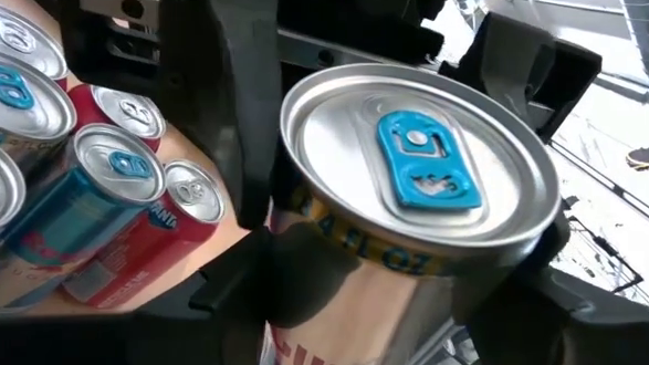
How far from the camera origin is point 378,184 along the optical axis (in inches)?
2.65

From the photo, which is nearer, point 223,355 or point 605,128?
point 223,355

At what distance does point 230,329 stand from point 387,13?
113 mm

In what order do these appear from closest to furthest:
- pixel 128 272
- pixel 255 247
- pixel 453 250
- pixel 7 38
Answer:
pixel 453 250 → pixel 255 247 → pixel 7 38 → pixel 128 272

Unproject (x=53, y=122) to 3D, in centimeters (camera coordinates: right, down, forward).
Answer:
(-12.9, -2.9, 16.9)

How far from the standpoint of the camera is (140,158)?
0.204 m

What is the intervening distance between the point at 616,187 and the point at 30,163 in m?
4.571

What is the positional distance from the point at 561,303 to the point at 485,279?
0.040 ft

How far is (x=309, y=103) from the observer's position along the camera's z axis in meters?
0.076

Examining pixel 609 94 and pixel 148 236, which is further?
pixel 609 94

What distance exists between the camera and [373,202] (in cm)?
6.5

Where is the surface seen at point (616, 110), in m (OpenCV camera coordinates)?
(2.911, -0.722, 3.567)

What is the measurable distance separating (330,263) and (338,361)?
2.7 centimetres

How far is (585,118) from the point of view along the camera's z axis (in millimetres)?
3845

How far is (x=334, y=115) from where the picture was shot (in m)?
0.076

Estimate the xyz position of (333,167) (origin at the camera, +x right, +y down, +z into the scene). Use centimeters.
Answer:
(0.2, -0.3, 6.8)

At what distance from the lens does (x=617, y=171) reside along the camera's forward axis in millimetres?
3615

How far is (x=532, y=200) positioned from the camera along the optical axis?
0.070 meters

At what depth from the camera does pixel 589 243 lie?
3.509m

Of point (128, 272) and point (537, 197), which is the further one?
point (128, 272)

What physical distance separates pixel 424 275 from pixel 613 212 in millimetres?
4504

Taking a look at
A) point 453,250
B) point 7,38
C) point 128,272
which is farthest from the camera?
point 128,272
